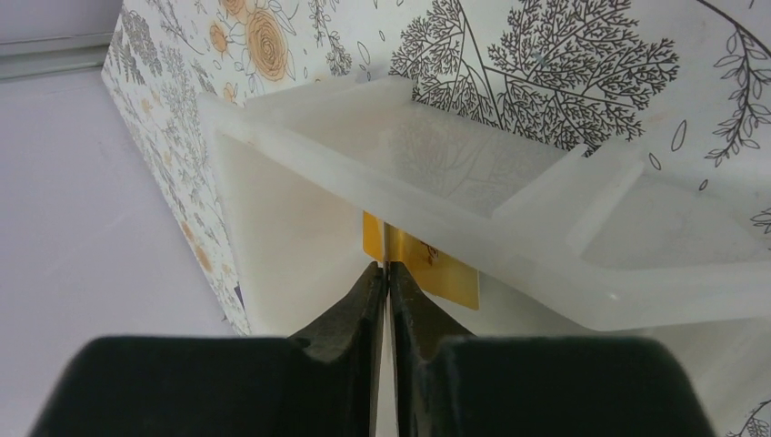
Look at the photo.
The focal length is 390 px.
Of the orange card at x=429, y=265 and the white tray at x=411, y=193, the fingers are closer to the orange card.
